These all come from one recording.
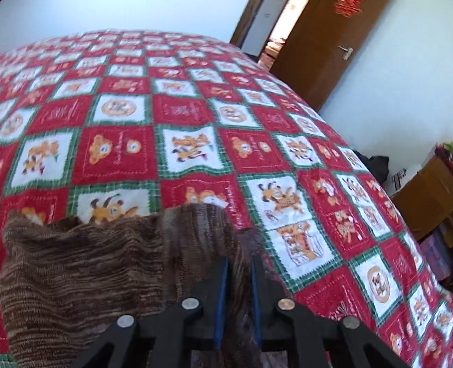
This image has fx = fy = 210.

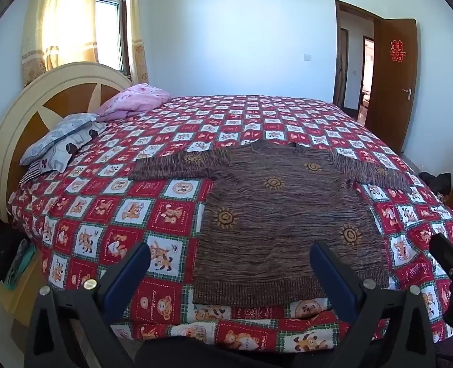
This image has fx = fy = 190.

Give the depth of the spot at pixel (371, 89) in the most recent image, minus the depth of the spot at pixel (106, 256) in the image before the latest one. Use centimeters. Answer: 200.2 cm
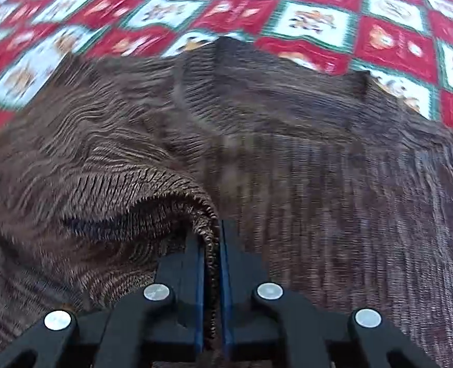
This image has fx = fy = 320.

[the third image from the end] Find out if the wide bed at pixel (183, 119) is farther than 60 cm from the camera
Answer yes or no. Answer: no
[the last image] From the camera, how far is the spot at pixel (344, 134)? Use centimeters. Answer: approx. 21.1 cm
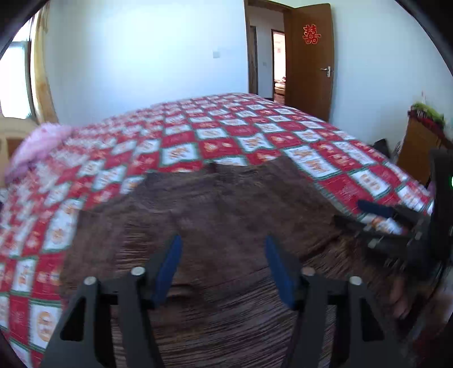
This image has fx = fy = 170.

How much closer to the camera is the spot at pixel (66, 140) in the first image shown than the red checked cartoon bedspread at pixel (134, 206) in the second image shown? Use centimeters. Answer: 21.2 cm
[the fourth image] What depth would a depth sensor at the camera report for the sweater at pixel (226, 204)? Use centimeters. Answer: approx. 24.2 cm
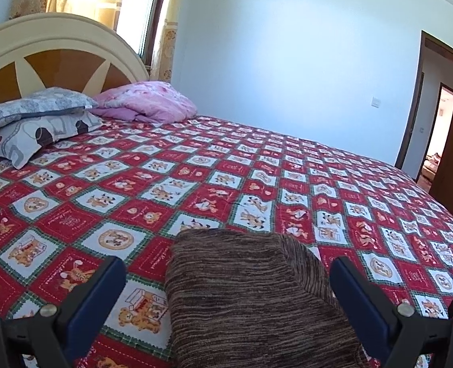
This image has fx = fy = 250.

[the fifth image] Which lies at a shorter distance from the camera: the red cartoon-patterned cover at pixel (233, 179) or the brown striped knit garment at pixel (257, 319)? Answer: the brown striped knit garment
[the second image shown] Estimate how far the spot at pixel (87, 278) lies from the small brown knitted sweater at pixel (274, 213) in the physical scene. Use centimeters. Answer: approx. 42.4 cm
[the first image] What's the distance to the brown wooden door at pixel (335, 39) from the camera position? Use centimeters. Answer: approx. 160.3 cm
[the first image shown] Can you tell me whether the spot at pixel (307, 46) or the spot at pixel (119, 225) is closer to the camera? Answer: the spot at pixel (119, 225)
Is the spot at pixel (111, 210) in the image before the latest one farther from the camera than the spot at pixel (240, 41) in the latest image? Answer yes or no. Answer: no
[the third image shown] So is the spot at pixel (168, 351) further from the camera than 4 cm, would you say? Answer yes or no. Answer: yes
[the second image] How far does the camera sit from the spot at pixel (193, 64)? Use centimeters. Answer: approx. 211.7 cm
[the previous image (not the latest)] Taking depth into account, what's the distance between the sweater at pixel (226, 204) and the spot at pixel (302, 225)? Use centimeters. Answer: approx. 10.8 cm
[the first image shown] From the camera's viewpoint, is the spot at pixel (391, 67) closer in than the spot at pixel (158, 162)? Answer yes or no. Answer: no
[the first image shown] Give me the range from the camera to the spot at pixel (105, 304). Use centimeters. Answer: approx. 10.5 cm
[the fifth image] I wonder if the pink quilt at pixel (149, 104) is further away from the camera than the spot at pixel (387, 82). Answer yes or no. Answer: no
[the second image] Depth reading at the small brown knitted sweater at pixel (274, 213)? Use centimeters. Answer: approx. 39.1 cm
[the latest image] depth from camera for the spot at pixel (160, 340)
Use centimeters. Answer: approx. 19.9 cm
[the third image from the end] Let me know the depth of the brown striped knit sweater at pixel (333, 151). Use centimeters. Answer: approx. 20.0 cm
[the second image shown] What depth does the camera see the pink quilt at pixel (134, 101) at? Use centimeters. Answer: approx. 118.6 cm
